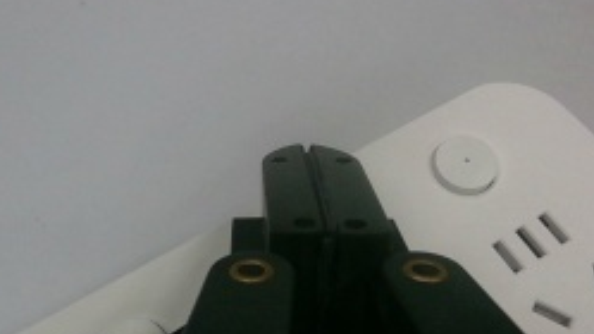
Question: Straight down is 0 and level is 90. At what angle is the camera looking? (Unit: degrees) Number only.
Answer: 31

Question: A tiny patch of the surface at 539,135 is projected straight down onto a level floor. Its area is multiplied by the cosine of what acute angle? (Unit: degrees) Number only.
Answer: 1

